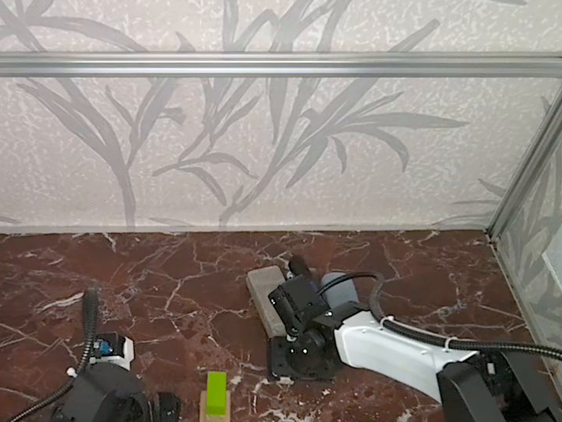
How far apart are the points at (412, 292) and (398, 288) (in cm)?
2.6
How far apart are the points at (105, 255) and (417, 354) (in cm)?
75.9
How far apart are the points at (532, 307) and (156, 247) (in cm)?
78.7
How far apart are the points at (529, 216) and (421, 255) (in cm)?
23.1
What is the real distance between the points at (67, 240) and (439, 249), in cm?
79.6
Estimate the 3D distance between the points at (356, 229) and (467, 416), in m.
0.78
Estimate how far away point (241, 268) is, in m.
1.18
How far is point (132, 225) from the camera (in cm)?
127.7
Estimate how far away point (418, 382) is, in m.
0.61
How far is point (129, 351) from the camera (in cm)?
73.0
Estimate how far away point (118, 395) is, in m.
0.58
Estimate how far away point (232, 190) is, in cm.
120.8
